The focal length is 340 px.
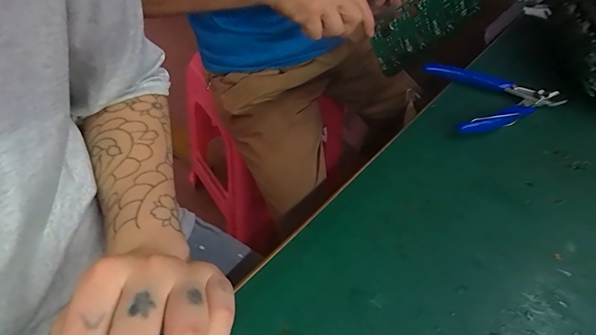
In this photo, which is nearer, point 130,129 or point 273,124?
point 130,129

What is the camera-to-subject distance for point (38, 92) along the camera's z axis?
0.173 meters

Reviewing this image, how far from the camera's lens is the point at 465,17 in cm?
54.7

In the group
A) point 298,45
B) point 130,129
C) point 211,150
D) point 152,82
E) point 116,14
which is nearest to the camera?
point 116,14

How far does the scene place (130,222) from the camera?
246mm

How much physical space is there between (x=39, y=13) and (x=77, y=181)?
141 mm

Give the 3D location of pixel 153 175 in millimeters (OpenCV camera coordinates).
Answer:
(-119, 7, 282)

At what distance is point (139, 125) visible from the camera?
0.303 m

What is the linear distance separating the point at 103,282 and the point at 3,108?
0.301ft

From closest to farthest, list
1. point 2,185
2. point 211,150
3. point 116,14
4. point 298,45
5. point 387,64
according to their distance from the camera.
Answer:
point 2,185 → point 116,14 → point 387,64 → point 298,45 → point 211,150

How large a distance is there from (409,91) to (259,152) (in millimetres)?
287

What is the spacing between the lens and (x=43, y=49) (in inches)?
6.64

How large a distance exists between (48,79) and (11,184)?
5.5 cm

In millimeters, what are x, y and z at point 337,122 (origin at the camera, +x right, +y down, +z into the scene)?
(103, -119, 899)

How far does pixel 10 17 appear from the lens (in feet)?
0.496

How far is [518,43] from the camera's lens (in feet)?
1.783

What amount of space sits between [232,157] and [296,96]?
27.1 cm

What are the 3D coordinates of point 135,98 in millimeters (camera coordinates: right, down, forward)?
(-148, -63, 313)

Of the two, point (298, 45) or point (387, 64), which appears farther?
point (298, 45)

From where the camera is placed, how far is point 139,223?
0.806ft

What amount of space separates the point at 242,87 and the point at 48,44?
446 millimetres

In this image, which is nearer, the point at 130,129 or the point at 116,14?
the point at 116,14

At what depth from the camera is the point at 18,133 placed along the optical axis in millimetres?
166
